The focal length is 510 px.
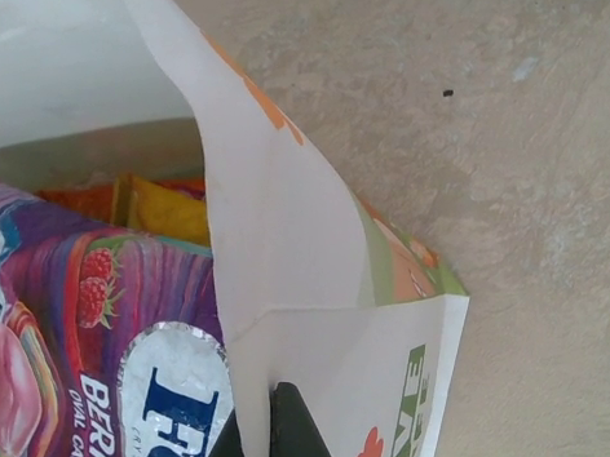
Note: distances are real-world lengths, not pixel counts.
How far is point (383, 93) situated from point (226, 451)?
27.9 centimetres

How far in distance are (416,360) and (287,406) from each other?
0.118 metres

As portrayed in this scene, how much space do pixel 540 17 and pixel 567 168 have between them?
8.7 cm

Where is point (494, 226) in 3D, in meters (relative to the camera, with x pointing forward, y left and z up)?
(0.290, -0.104, 0.001)

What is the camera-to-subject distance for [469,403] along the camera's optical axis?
0.284 meters

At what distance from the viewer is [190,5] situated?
36.3cm

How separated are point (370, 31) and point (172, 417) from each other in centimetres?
27.4

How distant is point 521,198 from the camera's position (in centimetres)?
28.7

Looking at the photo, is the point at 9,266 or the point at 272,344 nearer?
the point at 272,344

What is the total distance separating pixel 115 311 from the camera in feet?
0.411

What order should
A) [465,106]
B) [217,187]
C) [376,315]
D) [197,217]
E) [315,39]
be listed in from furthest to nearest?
[315,39] > [465,106] > [197,217] > [376,315] > [217,187]

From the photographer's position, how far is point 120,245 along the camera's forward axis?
133mm

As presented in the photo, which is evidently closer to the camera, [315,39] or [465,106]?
[465,106]

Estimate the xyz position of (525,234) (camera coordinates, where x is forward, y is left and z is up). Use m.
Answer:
(0.285, -0.119, -0.003)

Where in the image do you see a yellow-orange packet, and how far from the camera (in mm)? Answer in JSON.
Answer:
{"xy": [164, 209], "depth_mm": 209}

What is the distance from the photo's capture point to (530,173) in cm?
28.7

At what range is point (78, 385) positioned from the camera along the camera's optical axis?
5.23 inches

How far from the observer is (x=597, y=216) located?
0.275 meters
